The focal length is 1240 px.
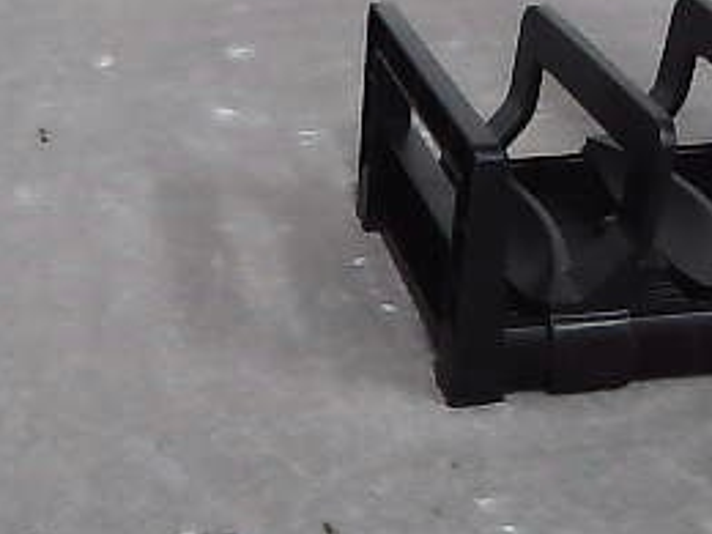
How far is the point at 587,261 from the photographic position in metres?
0.38

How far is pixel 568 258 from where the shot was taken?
374mm

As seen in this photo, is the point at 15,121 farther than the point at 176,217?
Yes

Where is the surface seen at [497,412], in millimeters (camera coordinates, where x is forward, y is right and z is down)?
(354, 39, 41)

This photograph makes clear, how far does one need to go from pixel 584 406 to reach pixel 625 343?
0.070 ft

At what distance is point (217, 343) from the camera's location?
37.5 cm

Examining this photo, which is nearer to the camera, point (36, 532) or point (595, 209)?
point (36, 532)

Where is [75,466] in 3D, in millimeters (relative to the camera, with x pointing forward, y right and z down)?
(322, -74, 53)

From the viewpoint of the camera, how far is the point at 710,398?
36.5 cm

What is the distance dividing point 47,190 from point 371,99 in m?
0.13

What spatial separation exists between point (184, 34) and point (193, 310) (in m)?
0.25

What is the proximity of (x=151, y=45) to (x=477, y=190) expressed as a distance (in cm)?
30.9

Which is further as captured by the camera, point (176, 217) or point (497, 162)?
point (176, 217)

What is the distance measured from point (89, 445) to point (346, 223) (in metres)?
0.15

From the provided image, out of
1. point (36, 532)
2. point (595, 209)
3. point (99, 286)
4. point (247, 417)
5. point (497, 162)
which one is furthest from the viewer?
point (595, 209)

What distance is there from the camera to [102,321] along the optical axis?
383mm

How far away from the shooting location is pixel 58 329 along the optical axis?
37.8cm

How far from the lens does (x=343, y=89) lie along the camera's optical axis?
555 mm

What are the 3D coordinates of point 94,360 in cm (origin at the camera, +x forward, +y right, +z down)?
(36.4, -7.8, 2.8)

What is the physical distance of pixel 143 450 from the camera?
330mm

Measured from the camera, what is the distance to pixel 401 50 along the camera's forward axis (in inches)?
15.25

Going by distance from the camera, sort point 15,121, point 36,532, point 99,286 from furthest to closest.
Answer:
1. point 15,121
2. point 99,286
3. point 36,532

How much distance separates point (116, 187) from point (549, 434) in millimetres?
200
